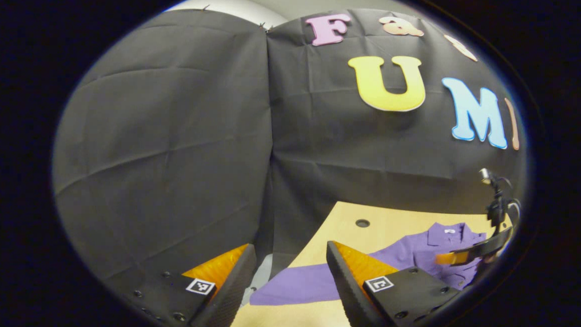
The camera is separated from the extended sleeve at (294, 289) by 0.260 m.
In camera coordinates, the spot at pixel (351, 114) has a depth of 0.671 m.
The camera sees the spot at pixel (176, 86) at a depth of 0.438 m.
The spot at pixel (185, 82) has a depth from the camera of 0.468 m.
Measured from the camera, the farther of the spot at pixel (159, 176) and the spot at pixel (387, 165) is the spot at pixel (387, 165).
